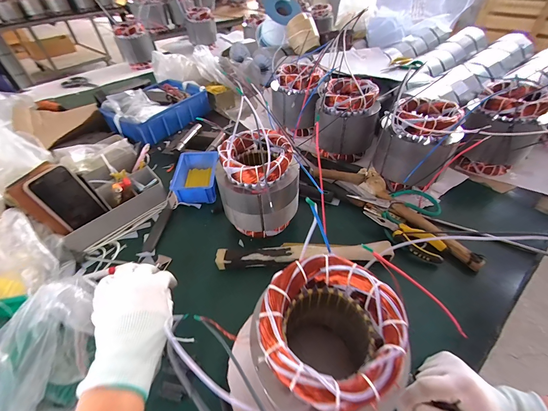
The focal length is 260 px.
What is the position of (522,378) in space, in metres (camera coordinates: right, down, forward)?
(0.897, 0.626, 0.936)

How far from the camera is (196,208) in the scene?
0.614 meters

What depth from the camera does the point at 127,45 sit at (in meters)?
1.260

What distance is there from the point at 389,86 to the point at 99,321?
89.8cm

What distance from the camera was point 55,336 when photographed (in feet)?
1.163

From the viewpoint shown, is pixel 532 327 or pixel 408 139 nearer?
pixel 408 139

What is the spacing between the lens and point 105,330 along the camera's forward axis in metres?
0.292

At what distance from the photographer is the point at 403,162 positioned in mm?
564

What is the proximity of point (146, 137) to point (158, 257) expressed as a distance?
0.441 metres

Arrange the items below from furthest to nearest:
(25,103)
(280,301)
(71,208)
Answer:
(25,103) > (71,208) > (280,301)

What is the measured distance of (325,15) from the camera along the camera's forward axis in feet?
5.080

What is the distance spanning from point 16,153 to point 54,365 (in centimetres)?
39.9

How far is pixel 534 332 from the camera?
1.056m

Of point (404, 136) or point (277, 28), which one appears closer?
point (404, 136)

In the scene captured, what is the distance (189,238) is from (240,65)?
82.4cm

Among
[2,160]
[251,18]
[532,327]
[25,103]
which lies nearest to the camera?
[2,160]

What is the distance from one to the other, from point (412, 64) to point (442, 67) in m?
0.251

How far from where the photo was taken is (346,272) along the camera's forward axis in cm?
27.3

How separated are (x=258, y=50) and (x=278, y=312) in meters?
1.134

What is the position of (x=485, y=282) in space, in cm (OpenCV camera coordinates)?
(36.9, 13.4, 45.1)

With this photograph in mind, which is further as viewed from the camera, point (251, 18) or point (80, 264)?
point (251, 18)

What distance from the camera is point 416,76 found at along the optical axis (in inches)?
32.08

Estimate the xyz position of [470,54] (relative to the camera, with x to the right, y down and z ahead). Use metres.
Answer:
(0.929, -0.713, 1.223)
